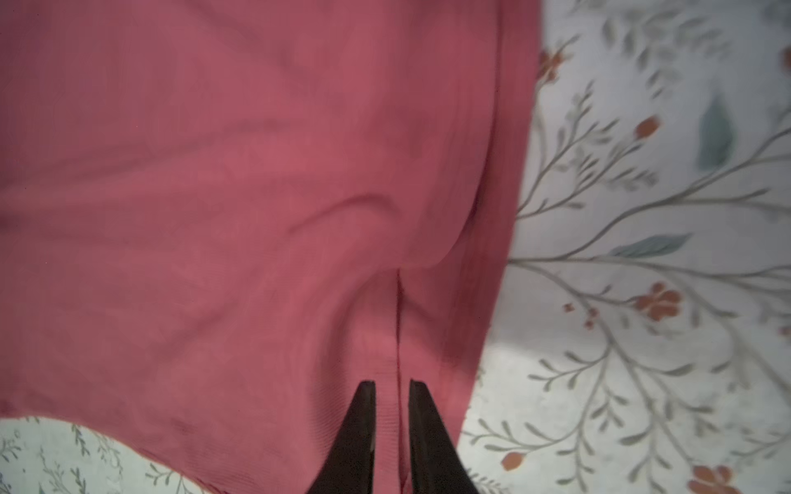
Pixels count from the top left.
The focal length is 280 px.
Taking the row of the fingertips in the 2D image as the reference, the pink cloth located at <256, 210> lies above it.
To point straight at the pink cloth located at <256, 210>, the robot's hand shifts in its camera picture up.
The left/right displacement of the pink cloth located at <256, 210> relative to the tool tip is 2.8 inches to the left.
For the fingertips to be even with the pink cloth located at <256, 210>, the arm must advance 3.1 inches.
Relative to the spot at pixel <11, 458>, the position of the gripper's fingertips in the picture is higher.
